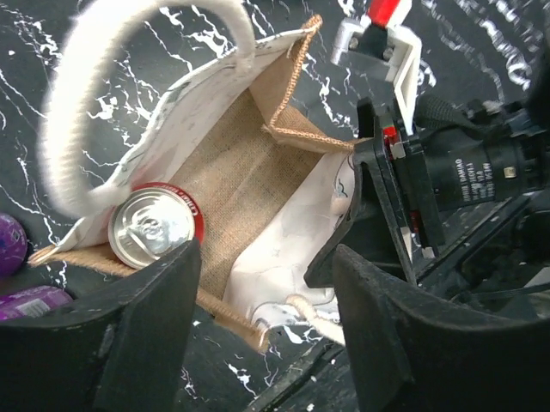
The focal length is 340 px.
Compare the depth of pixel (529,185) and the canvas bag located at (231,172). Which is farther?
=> the canvas bag located at (231,172)
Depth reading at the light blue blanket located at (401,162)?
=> not found
